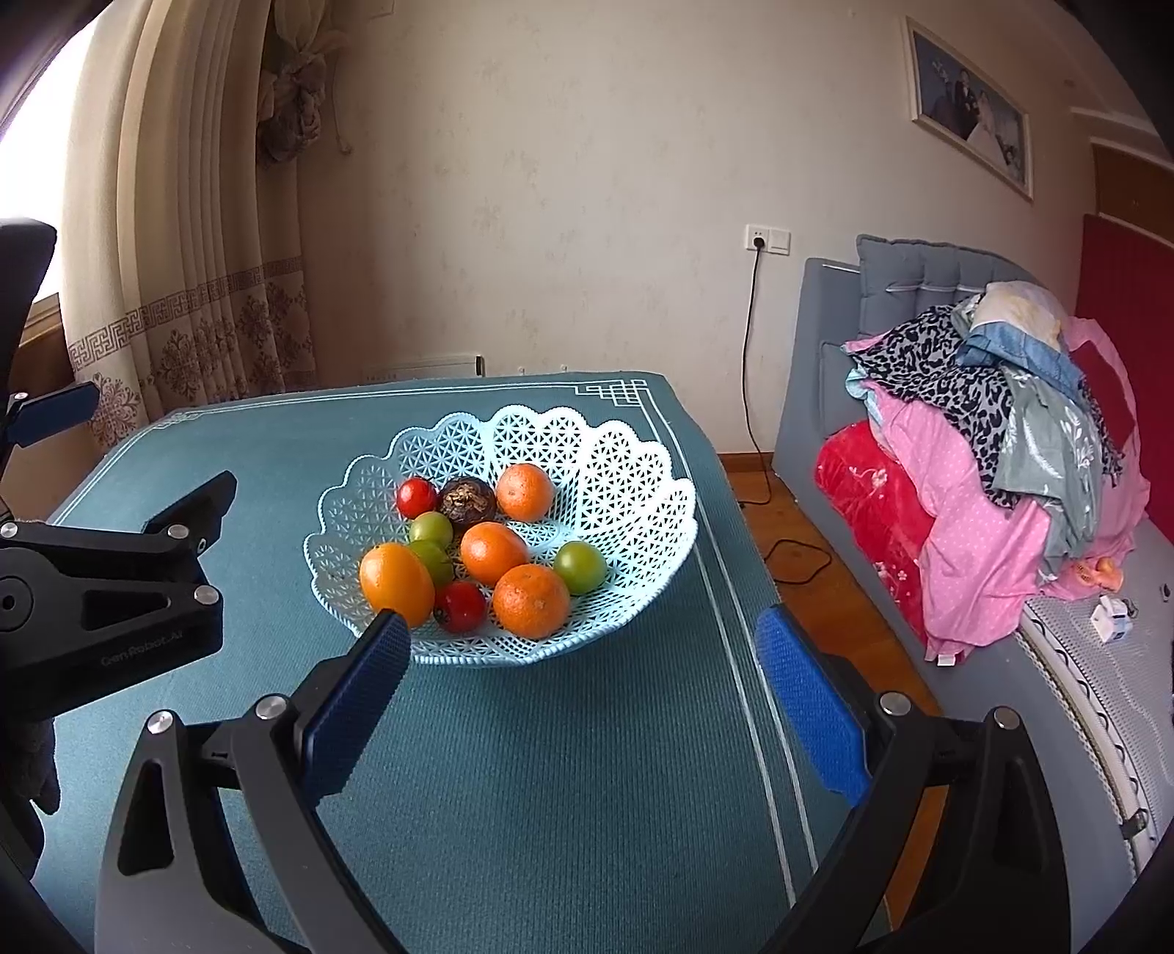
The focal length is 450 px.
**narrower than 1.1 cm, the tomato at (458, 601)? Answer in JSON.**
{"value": false}

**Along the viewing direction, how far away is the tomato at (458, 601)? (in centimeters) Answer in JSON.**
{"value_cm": 22.1}

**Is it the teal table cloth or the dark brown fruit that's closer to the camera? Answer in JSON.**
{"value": "teal table cloth"}

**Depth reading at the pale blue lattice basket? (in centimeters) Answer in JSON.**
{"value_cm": 30.0}

